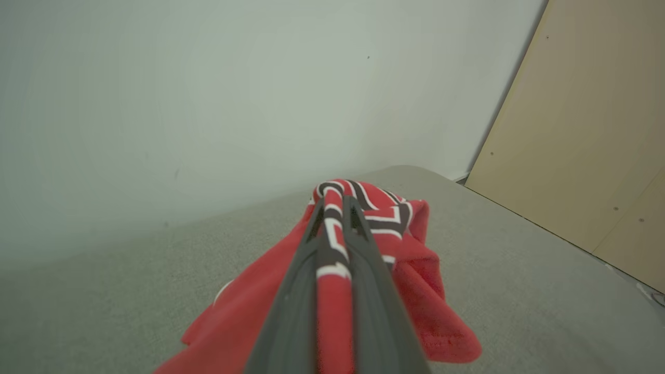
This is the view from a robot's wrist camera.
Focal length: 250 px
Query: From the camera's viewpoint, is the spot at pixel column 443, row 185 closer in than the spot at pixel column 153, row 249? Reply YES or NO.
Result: NO
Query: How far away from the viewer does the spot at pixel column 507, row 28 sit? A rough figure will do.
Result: It's about 836 millimetres away.
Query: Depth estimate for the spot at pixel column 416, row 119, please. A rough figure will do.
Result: The depth is 767 millimetres.
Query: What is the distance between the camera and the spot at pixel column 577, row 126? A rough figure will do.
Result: It's about 838 millimetres away.
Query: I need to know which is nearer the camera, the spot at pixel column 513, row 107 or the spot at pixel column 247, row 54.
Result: Should be the spot at pixel column 247, row 54.
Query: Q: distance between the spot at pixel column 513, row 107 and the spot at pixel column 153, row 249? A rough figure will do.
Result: roughly 1225 millimetres
